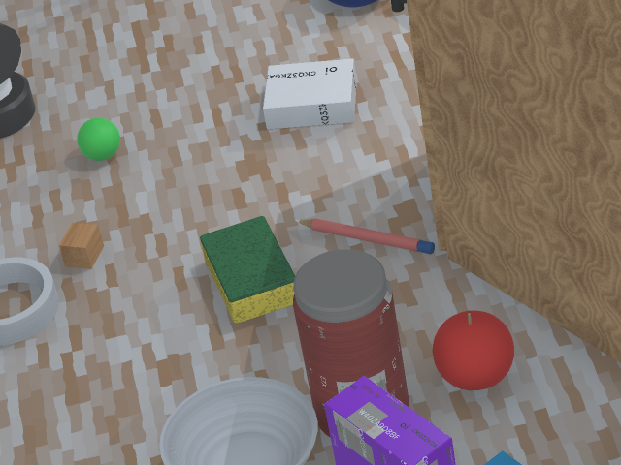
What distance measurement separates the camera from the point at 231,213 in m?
1.808

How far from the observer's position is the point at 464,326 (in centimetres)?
155.5

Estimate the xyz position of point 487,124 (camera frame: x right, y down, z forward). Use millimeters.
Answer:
(144, -88, 1551)

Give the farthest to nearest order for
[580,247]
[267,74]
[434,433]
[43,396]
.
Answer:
1. [267,74]
2. [43,396]
3. [580,247]
4. [434,433]

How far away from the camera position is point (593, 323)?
1.586 m

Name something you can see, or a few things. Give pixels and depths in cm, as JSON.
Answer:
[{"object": "jar", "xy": [346, 326], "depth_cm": 146.8}, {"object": "block", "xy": [81, 245], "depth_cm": 176.1}]

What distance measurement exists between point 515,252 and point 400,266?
13.4 centimetres

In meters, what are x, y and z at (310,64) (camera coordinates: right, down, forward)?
(0.000, -0.170, 1.928)

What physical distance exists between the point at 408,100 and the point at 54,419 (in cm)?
51.0

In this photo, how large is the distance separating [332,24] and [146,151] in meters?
0.264

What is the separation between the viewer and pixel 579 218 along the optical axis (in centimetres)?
152.0

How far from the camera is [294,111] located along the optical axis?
1.883 m

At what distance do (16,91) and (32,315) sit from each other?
1.095 feet

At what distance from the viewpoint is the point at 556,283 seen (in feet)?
5.241

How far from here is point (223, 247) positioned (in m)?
1.721

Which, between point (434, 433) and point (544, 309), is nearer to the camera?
point (434, 433)

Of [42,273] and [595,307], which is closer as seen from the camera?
[595,307]

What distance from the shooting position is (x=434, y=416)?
1570 millimetres
